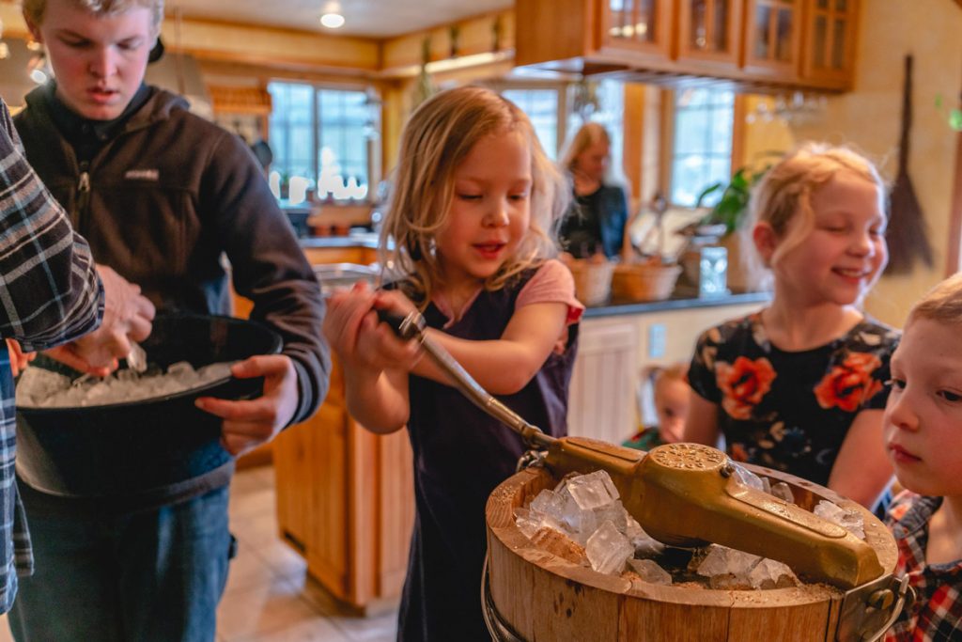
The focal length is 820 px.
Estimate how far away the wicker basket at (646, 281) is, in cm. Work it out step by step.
Edges: (611, 280), (677, 280)
True size: about 25.3 cm
Apparent size = 677 - 611 = 66 px
Distance = focal length * true size / apparent size = 820 * 25.3 / 66 = 314.3 cm
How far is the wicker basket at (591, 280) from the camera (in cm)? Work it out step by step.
Edges: (591, 259), (591, 307)
True size: about 17.2 cm
Apparent size = 307 - 259 = 48 px
Distance = focal length * true size / apparent size = 820 * 17.2 / 48 = 293.8 cm
